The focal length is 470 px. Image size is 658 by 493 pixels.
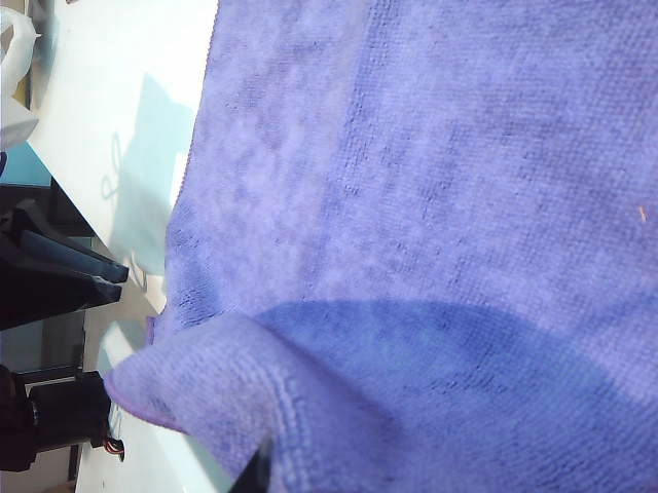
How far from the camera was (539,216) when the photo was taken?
14.0 centimetres

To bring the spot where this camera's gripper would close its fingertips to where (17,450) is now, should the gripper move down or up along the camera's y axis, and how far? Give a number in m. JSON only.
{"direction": "down", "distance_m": 0.134}

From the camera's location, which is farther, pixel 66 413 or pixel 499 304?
pixel 66 413

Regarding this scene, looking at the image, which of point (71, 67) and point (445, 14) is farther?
point (71, 67)

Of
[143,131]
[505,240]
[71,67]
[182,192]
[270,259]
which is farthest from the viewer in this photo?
[71,67]

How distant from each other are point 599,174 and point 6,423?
45.3cm

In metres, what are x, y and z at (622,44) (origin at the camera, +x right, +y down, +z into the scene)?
(0.075, -0.052, 0.122)

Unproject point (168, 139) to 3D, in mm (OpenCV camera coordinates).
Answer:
(-122, -77, 343)

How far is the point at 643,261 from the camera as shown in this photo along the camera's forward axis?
0.120 meters

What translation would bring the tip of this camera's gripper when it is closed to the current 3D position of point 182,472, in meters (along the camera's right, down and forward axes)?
(-0.099, 0.125, 0.238)

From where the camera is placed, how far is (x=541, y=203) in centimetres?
14.0

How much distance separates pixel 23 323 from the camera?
0.284 metres

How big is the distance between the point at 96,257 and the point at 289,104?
0.621 ft

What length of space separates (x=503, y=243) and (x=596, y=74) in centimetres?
5.4

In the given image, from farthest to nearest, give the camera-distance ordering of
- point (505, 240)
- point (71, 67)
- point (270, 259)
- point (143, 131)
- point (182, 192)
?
point (71, 67)
point (143, 131)
point (182, 192)
point (270, 259)
point (505, 240)

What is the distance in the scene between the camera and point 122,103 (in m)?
0.417

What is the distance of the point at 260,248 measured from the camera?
0.808ft

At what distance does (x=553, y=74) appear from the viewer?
0.444 ft

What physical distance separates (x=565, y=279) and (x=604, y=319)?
14 millimetres

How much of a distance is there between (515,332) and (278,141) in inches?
5.91

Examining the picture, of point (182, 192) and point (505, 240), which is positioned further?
point (182, 192)

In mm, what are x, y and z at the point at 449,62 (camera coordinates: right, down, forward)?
(40, -64, 163)

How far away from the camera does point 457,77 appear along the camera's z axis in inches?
6.37

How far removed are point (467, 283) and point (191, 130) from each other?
0.749ft

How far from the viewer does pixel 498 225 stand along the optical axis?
15.0cm

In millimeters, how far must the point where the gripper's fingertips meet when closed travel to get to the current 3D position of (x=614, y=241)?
96

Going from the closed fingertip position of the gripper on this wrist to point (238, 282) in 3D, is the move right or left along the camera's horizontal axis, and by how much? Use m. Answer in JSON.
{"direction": "left", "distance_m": 0.045}
